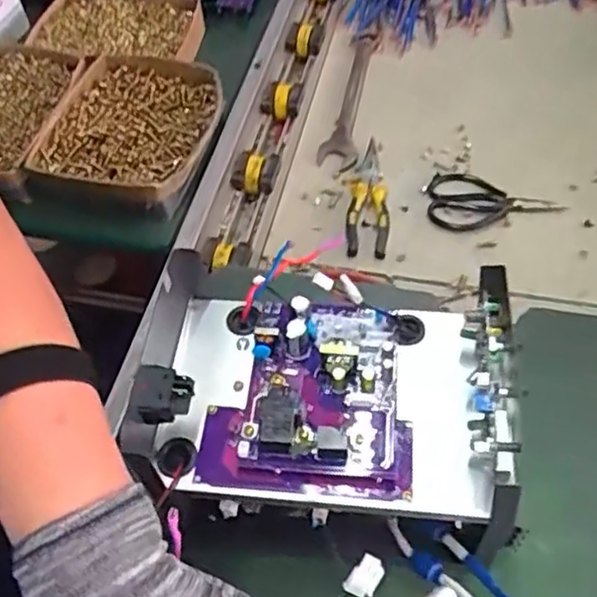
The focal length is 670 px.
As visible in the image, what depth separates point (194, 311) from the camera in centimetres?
50.3

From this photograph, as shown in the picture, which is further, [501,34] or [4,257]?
[501,34]

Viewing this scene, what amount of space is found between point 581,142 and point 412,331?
0.49 meters

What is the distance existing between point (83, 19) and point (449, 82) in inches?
20.17

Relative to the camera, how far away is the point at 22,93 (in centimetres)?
80.8

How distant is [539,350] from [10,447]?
1.530 ft

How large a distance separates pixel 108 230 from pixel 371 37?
1.708ft

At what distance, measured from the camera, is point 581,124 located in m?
0.82

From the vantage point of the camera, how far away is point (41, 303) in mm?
374

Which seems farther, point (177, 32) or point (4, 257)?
point (177, 32)

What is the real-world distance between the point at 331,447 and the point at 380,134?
2.033 feet

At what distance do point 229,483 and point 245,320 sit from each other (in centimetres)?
12.3

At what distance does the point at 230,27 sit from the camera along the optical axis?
0.92 meters

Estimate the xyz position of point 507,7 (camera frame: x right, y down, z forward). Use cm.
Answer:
(34.6, -48.3, 109.5)

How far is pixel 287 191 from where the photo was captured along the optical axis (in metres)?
0.84

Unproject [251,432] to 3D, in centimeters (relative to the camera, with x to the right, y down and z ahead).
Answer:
(-3.0, 8.6, 43.1)

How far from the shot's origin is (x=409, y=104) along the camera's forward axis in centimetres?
95.7

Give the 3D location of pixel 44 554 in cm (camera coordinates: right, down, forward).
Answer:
(-11.0, 11.1, 29.1)

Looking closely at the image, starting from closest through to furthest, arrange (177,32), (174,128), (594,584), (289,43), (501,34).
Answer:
(594,584) < (174,128) < (177,32) < (289,43) < (501,34)

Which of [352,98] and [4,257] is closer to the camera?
[4,257]

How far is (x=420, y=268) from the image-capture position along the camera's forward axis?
30.98 inches

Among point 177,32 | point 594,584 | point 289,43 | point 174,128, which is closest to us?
point 594,584

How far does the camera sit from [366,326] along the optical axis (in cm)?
47.1
